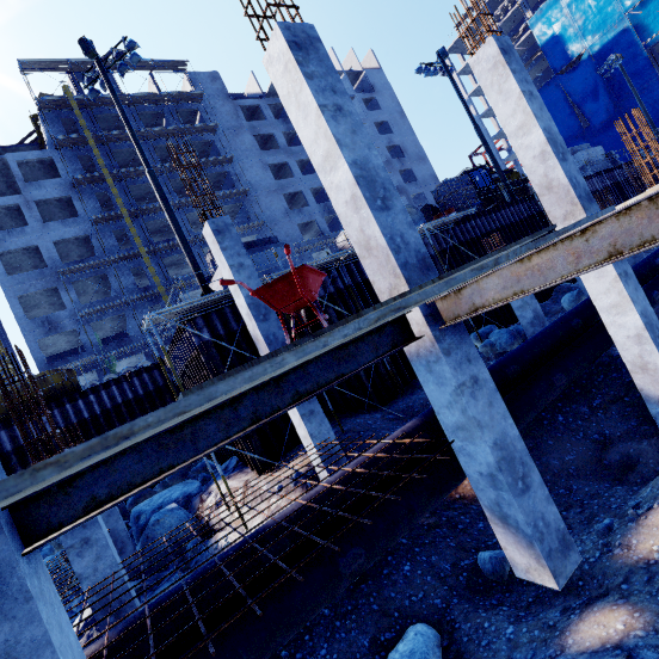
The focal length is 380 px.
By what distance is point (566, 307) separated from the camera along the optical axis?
1874cm

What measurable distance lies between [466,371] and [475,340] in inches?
511

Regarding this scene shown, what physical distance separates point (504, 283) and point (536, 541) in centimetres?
320

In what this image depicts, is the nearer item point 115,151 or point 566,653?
point 566,653

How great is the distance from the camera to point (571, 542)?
16.3 ft

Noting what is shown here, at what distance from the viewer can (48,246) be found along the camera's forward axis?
32.5 metres

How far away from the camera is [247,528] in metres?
10.4

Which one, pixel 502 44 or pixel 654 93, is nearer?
pixel 502 44

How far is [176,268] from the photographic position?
4190 centimetres

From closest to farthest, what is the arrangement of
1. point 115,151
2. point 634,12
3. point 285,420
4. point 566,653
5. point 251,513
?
point 566,653 → point 251,513 → point 285,420 → point 115,151 → point 634,12

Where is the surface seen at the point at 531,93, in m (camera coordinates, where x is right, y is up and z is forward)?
(4.00, 4.67, 7.83)

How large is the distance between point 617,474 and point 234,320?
1144cm

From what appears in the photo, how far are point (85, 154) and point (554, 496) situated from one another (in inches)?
1752

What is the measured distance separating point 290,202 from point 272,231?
8.70 metres

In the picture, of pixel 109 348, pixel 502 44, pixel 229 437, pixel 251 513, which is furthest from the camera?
pixel 109 348

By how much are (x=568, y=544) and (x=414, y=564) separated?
2.84 m

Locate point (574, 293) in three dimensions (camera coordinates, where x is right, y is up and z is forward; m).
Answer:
(11.53, 1.71, 18.45)

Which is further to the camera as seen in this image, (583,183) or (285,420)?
(285,420)

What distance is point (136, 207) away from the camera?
35.2 m

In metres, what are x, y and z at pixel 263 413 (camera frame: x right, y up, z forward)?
(-0.68, -0.86, 3.84)

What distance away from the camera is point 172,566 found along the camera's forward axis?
1090 cm

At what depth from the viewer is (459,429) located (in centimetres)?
505

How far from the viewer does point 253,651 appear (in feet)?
15.4
